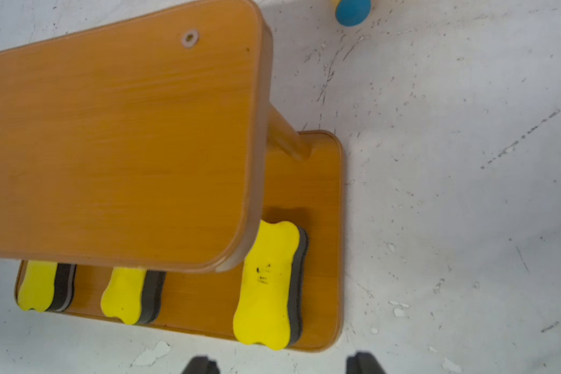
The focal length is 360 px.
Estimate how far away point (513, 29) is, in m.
0.240
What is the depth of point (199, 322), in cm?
25.6
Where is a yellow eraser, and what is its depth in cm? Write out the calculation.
Pixel: (267, 317)
Edges: (241, 282), (300, 287)
Span in pixels = √((300 - 241)² + (287 - 282)²) = 59 px
True span ≈ 3.7 cm
Distance from the camera = focal length · true span / span in pixels = 360 · 3.7 / 59 = 22.6 cm
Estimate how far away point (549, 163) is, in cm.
21.2
